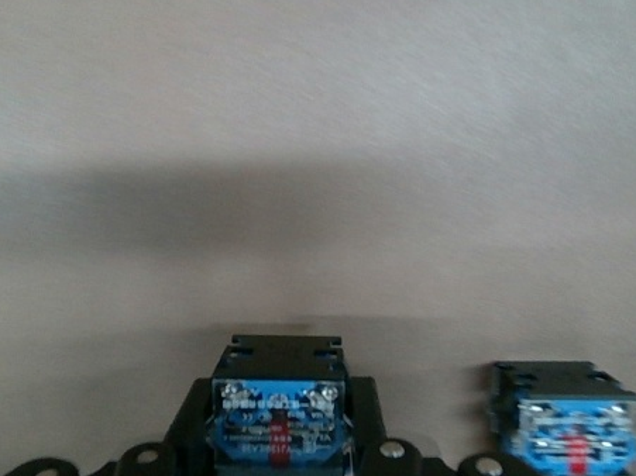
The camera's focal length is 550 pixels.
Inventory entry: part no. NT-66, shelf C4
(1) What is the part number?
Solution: NT-66
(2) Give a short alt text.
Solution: Parts of a gripper in front of a blank, softly shadowed surface.
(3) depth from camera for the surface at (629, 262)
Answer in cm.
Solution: 17
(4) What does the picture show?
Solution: Black mechanical parts holding two blue units with red markings sit along the bottom edge, in front of a plain pale grey surface.
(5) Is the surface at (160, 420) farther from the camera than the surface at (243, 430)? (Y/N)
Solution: Y
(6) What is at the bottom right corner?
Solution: A black-topped blue unit with a red mark
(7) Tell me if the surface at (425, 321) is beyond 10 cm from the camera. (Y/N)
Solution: Y
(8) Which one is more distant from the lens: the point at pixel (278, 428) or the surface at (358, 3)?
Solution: surface at (358, 3)
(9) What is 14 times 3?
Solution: 42
